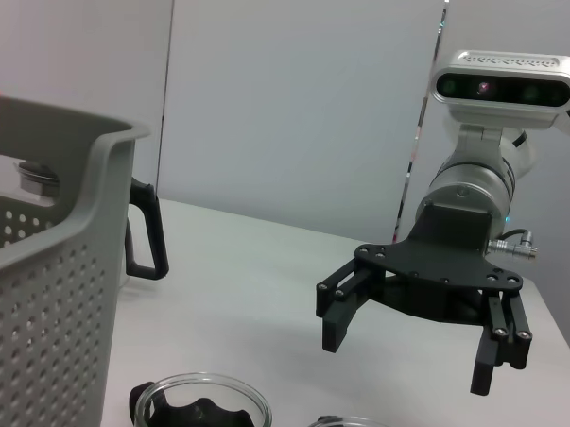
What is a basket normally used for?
Holding or carrying things.
Depth to the spot at pixel 433,415, please. Answer in cm.
43.3 centimeters
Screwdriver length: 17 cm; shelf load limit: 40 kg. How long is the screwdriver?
17 cm.
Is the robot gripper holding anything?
No, it's empty.
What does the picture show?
A robot arm with a black gripper and a camera reaches over a white table with a grey perforated basket, a black-handled item and round clear-rimmed objects.
